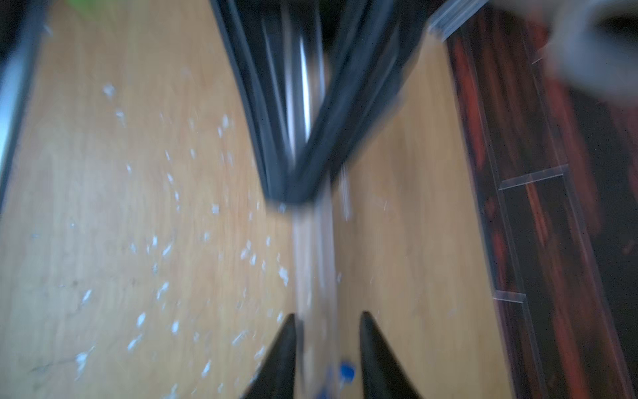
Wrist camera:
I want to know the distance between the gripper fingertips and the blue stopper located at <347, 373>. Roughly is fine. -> Looks like 0.25 metres.
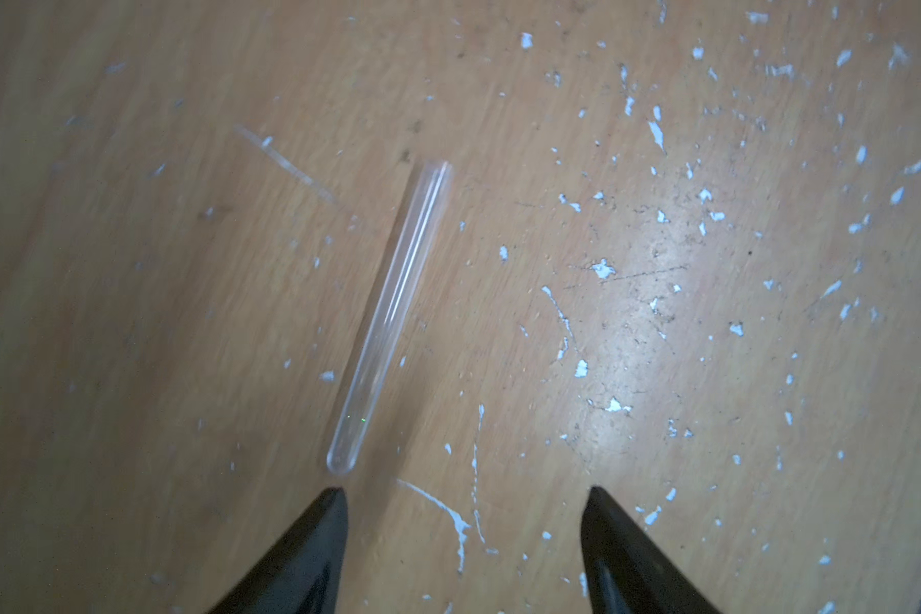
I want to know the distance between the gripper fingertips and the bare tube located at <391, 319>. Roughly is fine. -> Looks like 0.10 metres.
